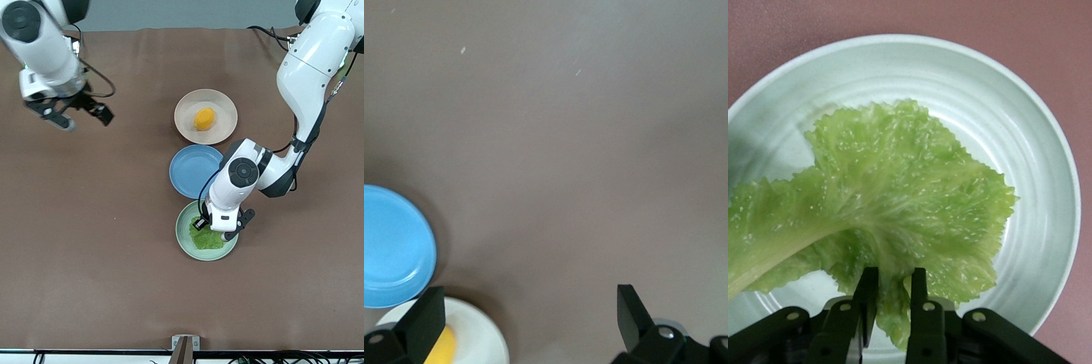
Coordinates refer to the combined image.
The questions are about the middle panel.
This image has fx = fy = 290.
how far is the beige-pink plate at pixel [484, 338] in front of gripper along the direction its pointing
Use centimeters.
28 centimeters
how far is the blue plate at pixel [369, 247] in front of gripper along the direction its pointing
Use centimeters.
28 centimeters
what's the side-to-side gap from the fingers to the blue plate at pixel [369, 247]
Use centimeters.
26 centimeters to the left
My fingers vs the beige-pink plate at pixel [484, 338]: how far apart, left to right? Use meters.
0.09 meters to the left
